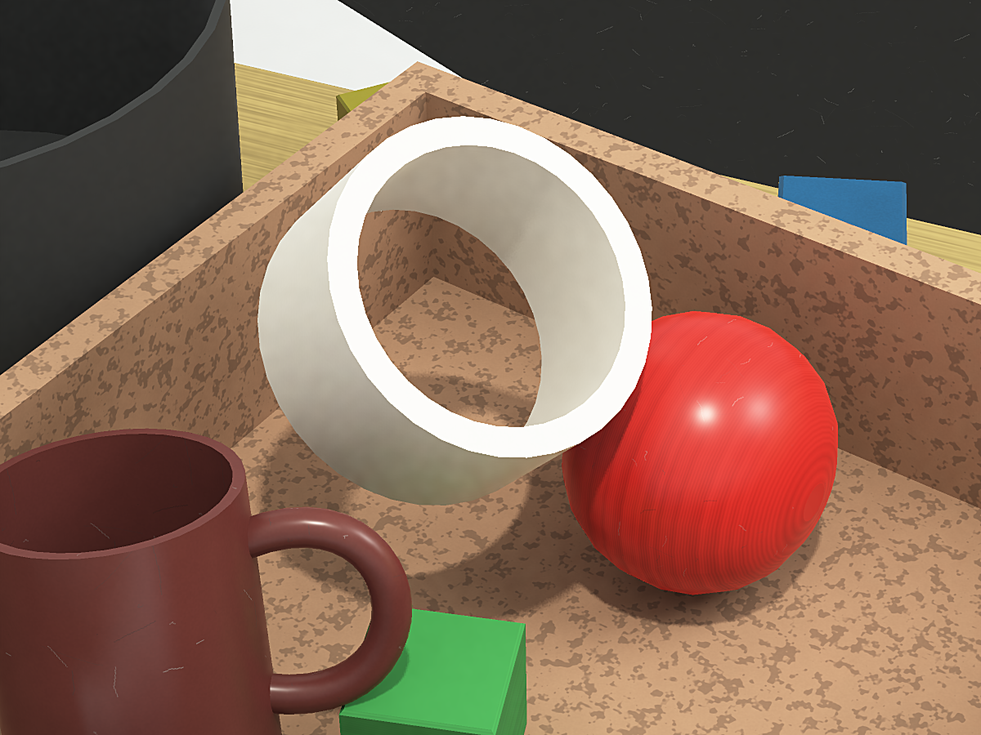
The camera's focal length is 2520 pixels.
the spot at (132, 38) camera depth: 85.0 centimeters
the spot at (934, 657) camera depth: 68.9 centimeters
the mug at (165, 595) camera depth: 58.3 centimeters
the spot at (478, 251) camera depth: 80.5 centimeters
